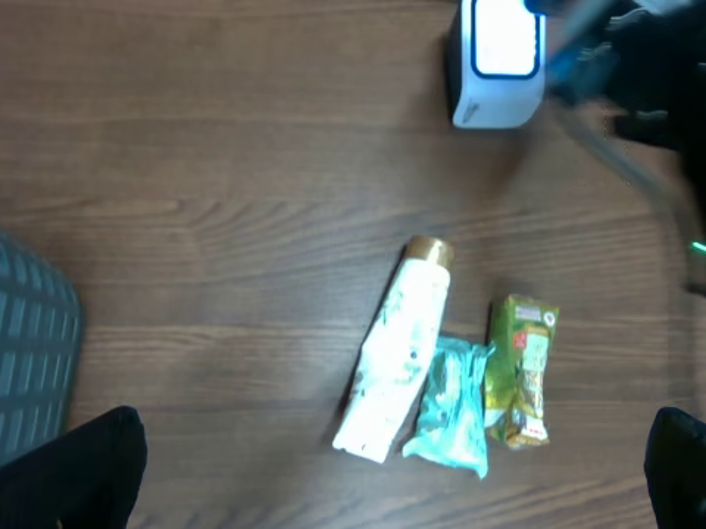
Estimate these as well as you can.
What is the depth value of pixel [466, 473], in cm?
45.0
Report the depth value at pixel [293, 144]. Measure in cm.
50.3
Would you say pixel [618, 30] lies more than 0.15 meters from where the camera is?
Yes
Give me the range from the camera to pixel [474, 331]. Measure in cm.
47.8
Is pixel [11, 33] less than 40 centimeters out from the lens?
No
